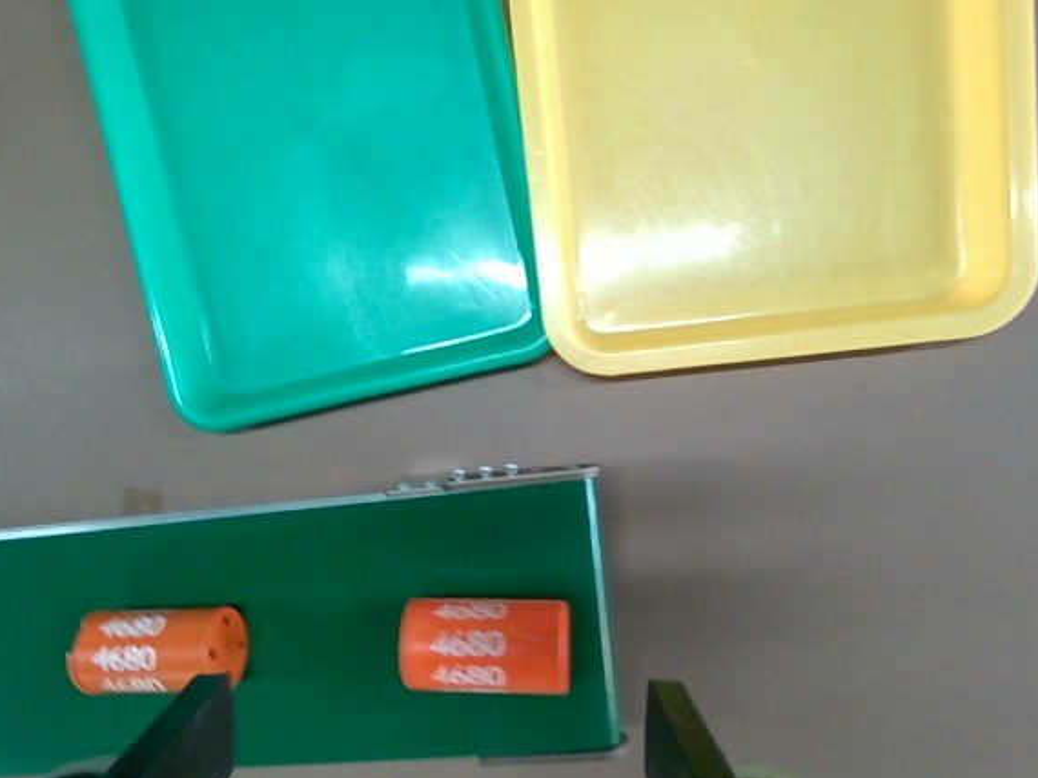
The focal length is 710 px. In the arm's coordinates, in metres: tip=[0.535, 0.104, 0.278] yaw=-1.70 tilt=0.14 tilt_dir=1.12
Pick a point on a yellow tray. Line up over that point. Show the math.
Yellow tray: at (769, 177)
Where the gripper would land: (522, 523)
Gap right in the picture ≈ 0.140 m
Gap up in the picture ≈ 0.192 m
Picture right, in the arm's axes = (cos(yaw), sin(yaw)) = (cos(-1.70), sin(-1.70)) = (-0.129, -0.992)
Picture up, in the arm's axes = (-sin(yaw), cos(yaw)) = (0.992, -0.129)
Move = gap right · picture right + gap up · picture up = 0.140 · (-0.129, -0.992) + 0.192 · (0.992, -0.129) = (0.172, -0.164) m
Goal = tip + move = (0.535, 0.104) + (0.172, -0.164) = (0.707, -0.060) m
Length of the move = √(0.172² + (-0.164)²) = 0.238 m
Lined up before moving (within 0.02 m)? 0.238 ≥ 0.02, so no
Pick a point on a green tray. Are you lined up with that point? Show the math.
Green tray: at (315, 153)
Where the gripper would land: (522, 523)
Gap right in the picture ≈ -0.131 m
Gap up in the picture ≈ 0.219 m
Picture right, in the arm's axes = (cos(yaw), sin(yaw)) = (cos(-1.70), sin(-1.70)) = (-0.129, -0.992)
Picture up, in the arm's axes = (-sin(yaw), cos(yaw)) = (0.992, -0.129)
Move = gap right · picture right + gap up · picture up = -0.131 · (-0.129, -0.992) + 0.219 · (0.992, -0.129) = (0.234, 0.102) m
Goal = tip + move = (0.535, 0.104) + (0.234, 0.102) = (0.769, 0.206) m
Length of the move = √(0.234² + 0.102²) = 0.255 m
Lined up (within 0.02 m)? 0.255 ≥ 0.02, so no
